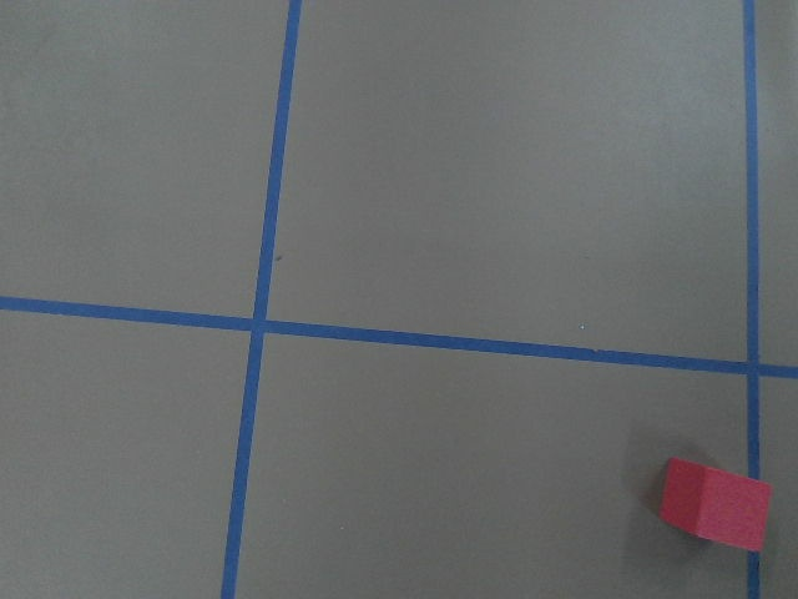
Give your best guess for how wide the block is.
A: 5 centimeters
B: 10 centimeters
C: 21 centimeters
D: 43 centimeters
A
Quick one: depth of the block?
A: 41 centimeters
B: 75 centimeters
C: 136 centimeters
A
